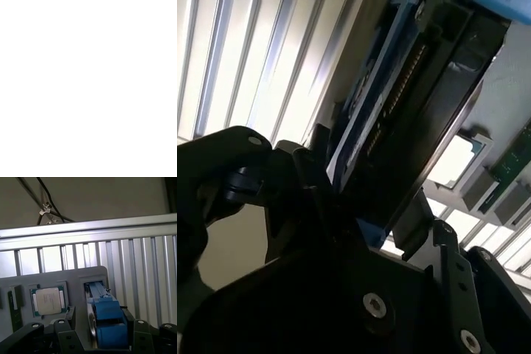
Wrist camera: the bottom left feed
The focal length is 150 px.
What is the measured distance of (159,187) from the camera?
1.086 m

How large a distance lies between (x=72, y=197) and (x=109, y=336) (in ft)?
3.553

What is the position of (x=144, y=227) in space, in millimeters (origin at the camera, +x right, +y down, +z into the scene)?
(101, -69, 266)

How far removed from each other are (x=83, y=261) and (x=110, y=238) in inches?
2.50

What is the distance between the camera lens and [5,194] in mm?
1022

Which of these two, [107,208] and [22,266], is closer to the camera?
[22,266]

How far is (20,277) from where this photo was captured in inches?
9.46

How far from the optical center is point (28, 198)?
102.8 cm

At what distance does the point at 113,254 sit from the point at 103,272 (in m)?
0.036

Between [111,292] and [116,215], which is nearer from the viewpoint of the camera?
[111,292]

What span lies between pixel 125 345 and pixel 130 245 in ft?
0.615

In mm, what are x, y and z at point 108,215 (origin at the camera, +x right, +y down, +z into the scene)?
(144, -355, 1052)

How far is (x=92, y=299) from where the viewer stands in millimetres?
134

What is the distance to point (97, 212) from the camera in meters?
1.047

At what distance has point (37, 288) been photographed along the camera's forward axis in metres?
0.236

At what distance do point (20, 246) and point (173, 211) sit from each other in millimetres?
1096

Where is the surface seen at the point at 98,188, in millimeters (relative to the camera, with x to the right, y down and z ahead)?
(73, -553, 1053)

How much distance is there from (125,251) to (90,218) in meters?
0.845

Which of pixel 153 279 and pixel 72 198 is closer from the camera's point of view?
pixel 153 279

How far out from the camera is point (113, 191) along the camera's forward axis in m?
1.060

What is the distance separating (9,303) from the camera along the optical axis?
21.6cm
